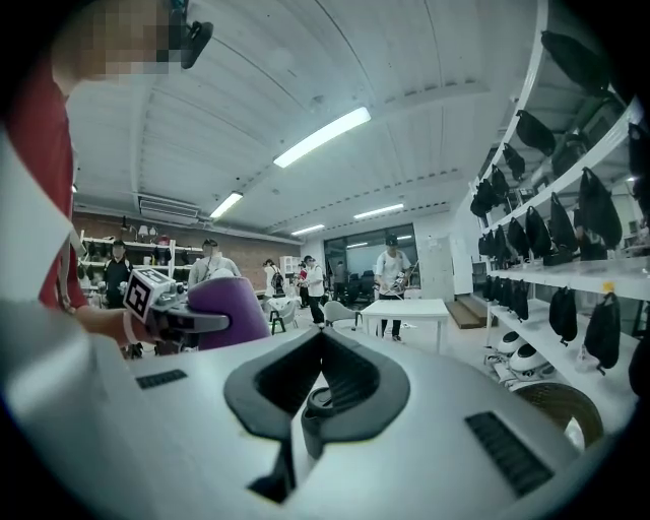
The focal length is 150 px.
Input: For this image, determine the depth of point (x=376, y=115). Answer in a sentence.
Output: Its depth is about 1.27 m.
Input: For this image, determine the depth of point (x=298, y=214). Answer in a sentence.
Output: Its depth is about 4.38 m.
Input: For this image, determine the depth of point (x=387, y=142). Answer in a sentence.
Output: Its depth is about 1.84 m.
Input: For this image, determine the depth of point (x=453, y=352). Answer in a sentence.
Output: Its depth is about 1.42 m.
Input: For this image, determine the depth of point (x=287, y=310). Answer in a sentence.
Output: Its depth is about 2.19 m.
Input: For this image, determine the depth of point (x=447, y=273). Answer in a sentence.
Output: Its depth is about 3.53 m.
Input: Depth of point (x=425, y=265) from the viewer? Tell me briefly.
Output: 3.93 m or so.
Input: how far is it point (x=453, y=352) to point (x=425, y=265)
Tell me briefly.
Output: Roughly 2.94 m.
